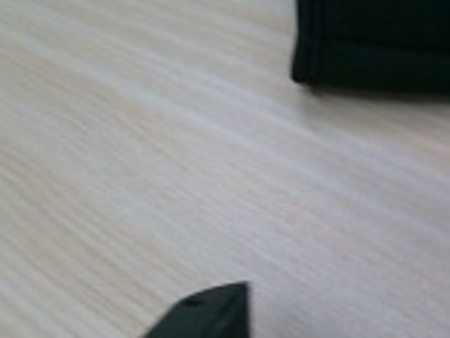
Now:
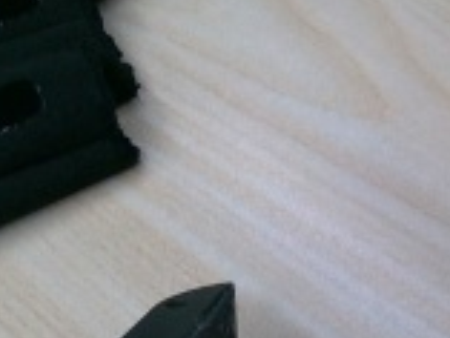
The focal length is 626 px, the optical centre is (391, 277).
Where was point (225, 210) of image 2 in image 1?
[118, 47]
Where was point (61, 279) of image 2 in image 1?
out of view
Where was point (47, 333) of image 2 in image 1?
out of view
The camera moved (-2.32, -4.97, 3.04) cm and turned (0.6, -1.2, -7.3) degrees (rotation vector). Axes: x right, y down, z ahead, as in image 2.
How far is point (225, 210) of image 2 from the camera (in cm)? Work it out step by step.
Match in image 1: (118, 47)
Lens distortion: small
Corrected for the turn = (118, 47) rotated by (-0.6, 1.2, 7.3) degrees = (165, 25)
Shift in y = 25 − 210 = -185 px
Pixels from centre = 25 − 277 = -252 px
Depth = (focal length × move down − pixels from centre × move ahead) ÷ shift = (626 × (-4.97) − (-252) × 3.04) ÷ (-185) = (-3111.22 − (-766.08)) ÷ (-185) = -2345.14 ÷ (-185) = 12.7 cm
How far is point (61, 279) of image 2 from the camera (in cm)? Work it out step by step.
Match in image 1: out of view, so can't triangulate
Depth ≈ 11.7 cm
